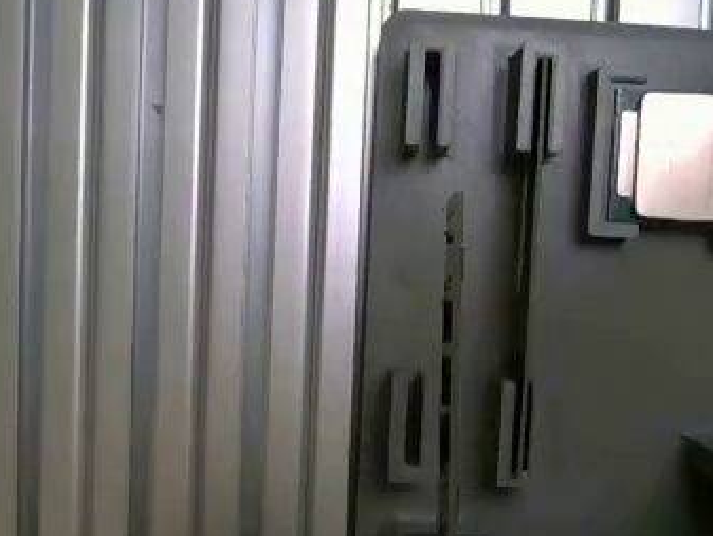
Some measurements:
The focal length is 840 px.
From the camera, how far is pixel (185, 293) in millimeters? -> 297 millimetres
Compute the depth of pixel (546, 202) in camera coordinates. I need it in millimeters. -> 292 millimetres
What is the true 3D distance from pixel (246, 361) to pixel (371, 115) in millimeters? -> 98 millimetres
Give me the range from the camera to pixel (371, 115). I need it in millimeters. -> 300 millimetres
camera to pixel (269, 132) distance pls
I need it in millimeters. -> 301 millimetres
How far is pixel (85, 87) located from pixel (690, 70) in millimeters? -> 213 millimetres
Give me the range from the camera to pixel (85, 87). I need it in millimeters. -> 299 millimetres
